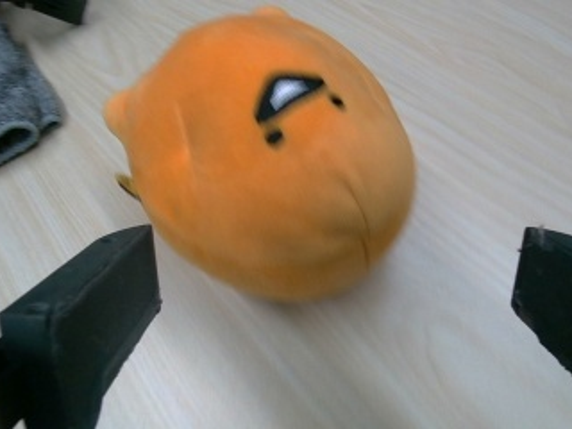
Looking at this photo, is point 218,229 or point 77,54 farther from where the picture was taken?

point 77,54

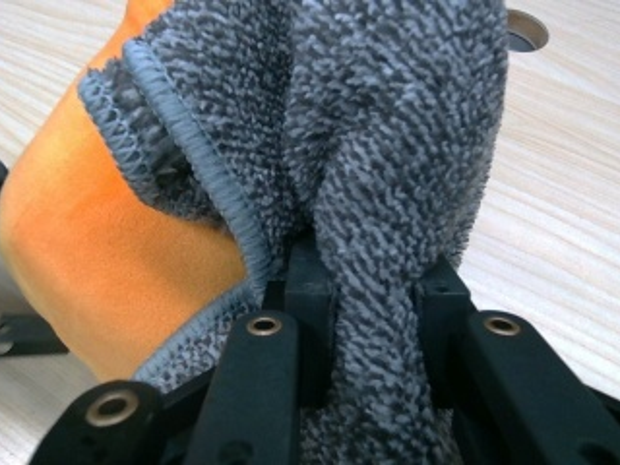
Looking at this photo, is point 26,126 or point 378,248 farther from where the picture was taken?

point 26,126

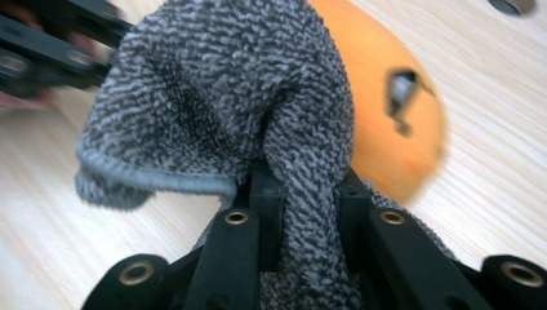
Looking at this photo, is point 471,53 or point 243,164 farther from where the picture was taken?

point 471,53

